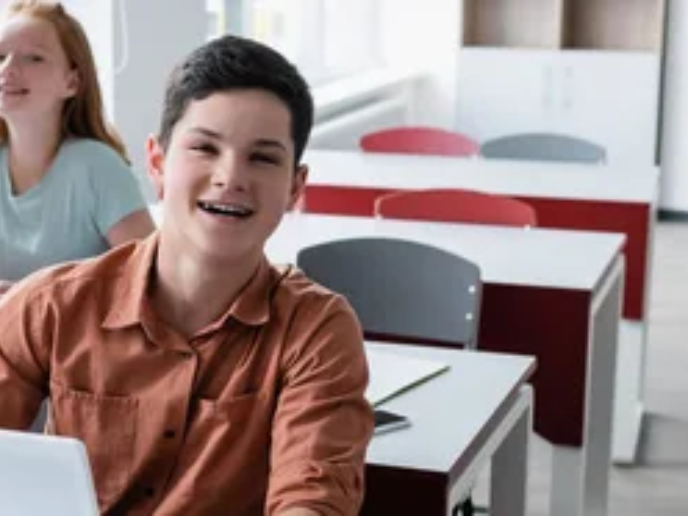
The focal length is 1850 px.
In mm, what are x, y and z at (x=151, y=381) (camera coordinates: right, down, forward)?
(-181, 116, 1725)

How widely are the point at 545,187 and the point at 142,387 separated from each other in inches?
112

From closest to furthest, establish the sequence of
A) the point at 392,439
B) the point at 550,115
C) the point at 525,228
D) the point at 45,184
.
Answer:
the point at 392,439
the point at 45,184
the point at 525,228
the point at 550,115

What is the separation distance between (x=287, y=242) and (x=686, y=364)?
206 centimetres

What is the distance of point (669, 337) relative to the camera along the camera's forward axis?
5.74 meters

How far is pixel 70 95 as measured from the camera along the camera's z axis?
3057 millimetres

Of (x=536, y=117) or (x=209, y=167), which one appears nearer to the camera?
(x=209, y=167)

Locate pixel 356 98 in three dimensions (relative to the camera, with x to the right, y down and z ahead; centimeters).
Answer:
(5, -63, 727)

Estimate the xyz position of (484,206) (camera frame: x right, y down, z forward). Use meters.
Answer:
(0.30, -0.11, 4.04)

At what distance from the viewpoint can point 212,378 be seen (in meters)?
1.73

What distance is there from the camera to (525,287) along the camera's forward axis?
327 centimetres

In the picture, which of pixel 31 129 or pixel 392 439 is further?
pixel 31 129

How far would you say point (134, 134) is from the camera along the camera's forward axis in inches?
196

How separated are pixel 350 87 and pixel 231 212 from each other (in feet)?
18.9

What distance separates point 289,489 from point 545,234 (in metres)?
2.23

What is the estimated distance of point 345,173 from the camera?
4.68m

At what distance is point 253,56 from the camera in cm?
171

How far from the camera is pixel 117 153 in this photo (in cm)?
305

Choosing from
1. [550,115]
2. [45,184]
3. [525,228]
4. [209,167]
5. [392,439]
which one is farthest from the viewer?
[550,115]

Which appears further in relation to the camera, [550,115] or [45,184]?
[550,115]

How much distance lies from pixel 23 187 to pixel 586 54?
493 cm

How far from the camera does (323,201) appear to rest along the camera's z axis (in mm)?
4532

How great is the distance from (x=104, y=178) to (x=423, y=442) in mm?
1028
